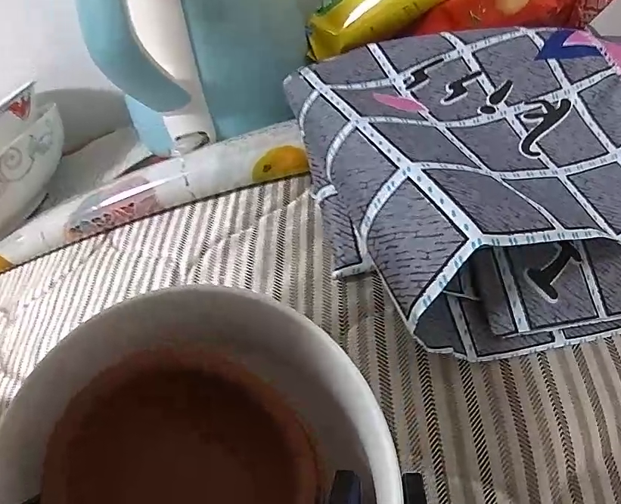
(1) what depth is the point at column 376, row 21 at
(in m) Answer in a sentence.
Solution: From where the picture was taken, the point at column 376, row 21 is about 0.298 meters away.
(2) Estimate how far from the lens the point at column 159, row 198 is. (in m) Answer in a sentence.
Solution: The photo places the point at column 159, row 198 at a depth of 0.283 meters.
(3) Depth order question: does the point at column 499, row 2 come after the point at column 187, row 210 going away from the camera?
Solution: no
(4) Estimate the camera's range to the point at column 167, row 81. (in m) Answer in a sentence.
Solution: From where the picture was taken, the point at column 167, row 81 is about 0.246 meters away.
